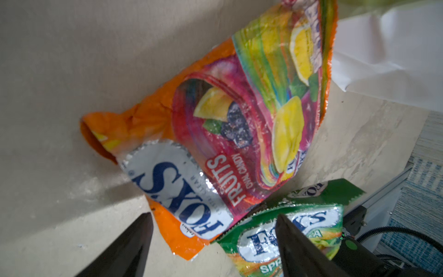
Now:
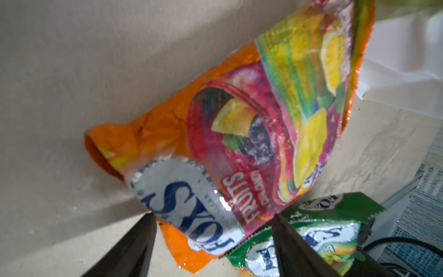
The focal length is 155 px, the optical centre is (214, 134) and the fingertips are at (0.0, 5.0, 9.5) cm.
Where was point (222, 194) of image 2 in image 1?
[208, 176]
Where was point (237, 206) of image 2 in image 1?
[223, 188]
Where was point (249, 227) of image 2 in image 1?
[236, 209]
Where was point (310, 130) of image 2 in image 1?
[285, 116]
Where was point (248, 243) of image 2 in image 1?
[238, 229]
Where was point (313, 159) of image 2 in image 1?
[293, 145]
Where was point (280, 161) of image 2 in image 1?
[259, 144]
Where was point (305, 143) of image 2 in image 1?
[282, 129]
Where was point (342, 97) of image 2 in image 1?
[316, 87]
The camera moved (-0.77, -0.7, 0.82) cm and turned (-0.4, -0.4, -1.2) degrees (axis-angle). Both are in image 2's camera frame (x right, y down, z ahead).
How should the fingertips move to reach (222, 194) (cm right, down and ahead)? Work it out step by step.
Same point in image 1: (208, 176)
Lens distortion: small
Without the rotation = (208, 176) rotated by (0.4, 0.4, 1.2) degrees = (208, 175)
Parallax in y = 175 − 194 = -19 px
Pixels from centre = 175 − 134 = 41 px
Depth = (focal length × move down − pixels from centre × move ahead) / parallax = (155 × (-0.7) − 41 × 0.82) / (-19) = (-108.5 − 33.62) / (-19) = -142.12 / (-19) = 7.5 cm
Right of the camera ≈ 0.4 cm
Down from the camera ≈ 2.7 cm
Offset = (right, down, depth) − fingertips = (0.4, 2.7, 7.5) − (0.0, 5.0, 9.5) = (0.4, -2.3, -2.0) cm
Between the fingers? no
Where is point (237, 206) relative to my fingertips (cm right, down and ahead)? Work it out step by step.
Same point in image 1: (223, 188)
Lens distortion: small
Without the rotation = (223, 188) rotated by (0.4, 0.4, 1.2) degrees = (223, 187)
Parallax in y = 187 − 206 = -19 px
Pixels from centre = 187 − 134 = 53 px
Depth = (focal length × move down − pixels from centre × move ahead) / parallax = (155 × (-0.7) − 53 × 0.82) / (-19) = (-108.5 − 43.46) / (-19) = -151.96 / (-19) = 8.0 cm
Right of the camera ≈ 1.2 cm
Down from the camera ≈ 3.5 cm
Offset = (right, down, depth) − fingertips = (1.2, 3.5, 8.0) − (0.0, 5.0, 9.5) = (1.2, -1.5, -1.5) cm
Between the fingers? no
